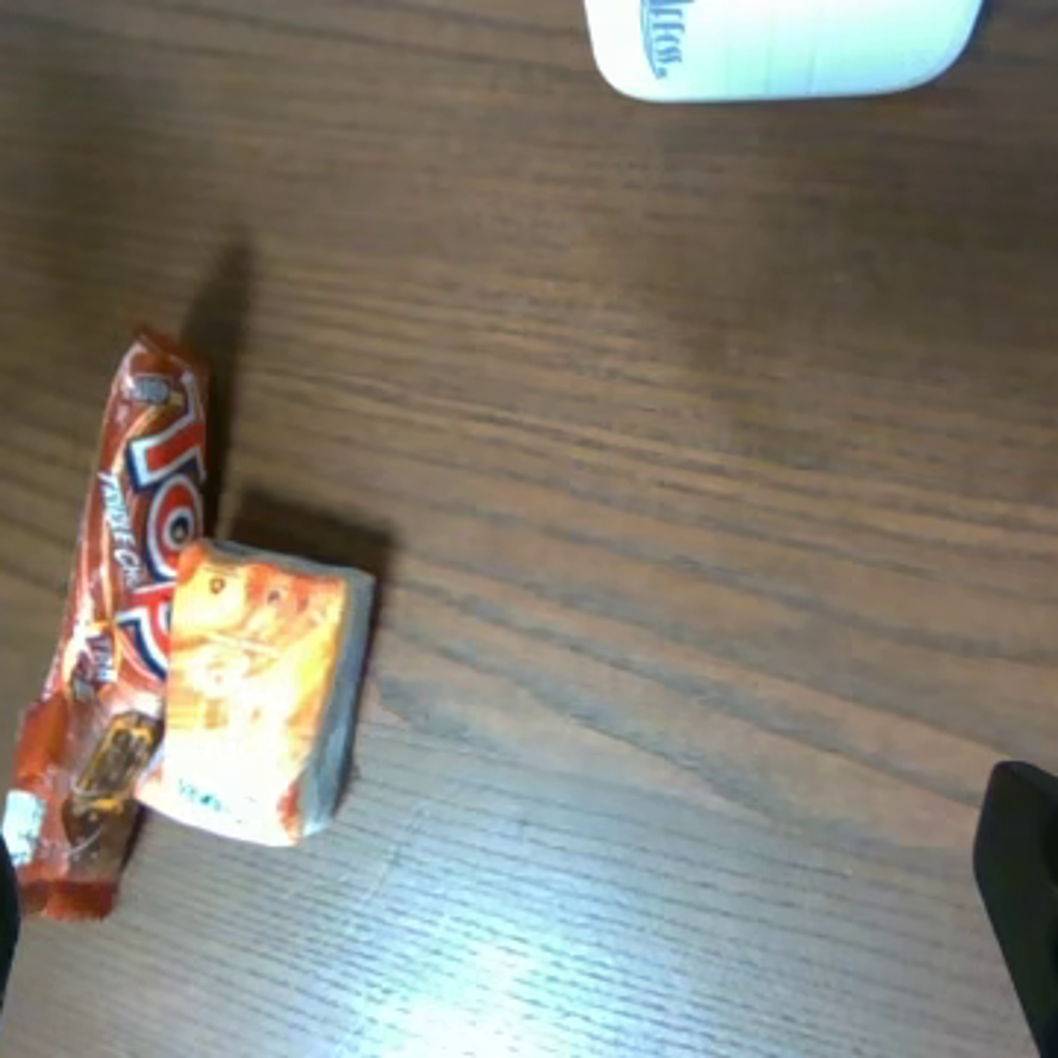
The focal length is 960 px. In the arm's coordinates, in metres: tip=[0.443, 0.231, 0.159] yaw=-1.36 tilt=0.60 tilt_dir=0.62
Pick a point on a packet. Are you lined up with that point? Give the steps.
Packet: pixel (95, 718)
Going straight down, the gripper lands at: (633, 729)
Error right in the image ≈ -0.148 m
Error up in the image ≈ 0.000 m
Image right, in the arm's axes = (cos(yaw), sin(yaw)) = (cos(-1.36), sin(-1.36)) = (0.209, -0.978)
Image up, in the arm's axes = (-sin(yaw), cos(yaw)) = (0.978, 0.209)
Move = error right × image right + error up × image up = -0.148 × (0.209, -0.978) + 0.000 × (0.978, 0.209) = (-0.031, 0.145) m
Target = tip + move = (0.443, 0.231) + (-0.031, 0.145) = (0.412, 0.376) m
Distance to move = √((-0.031)² + 0.145²) = 0.148 m
Lined up (within 0.02 m)? 0.148 ≥ 0.02, so no
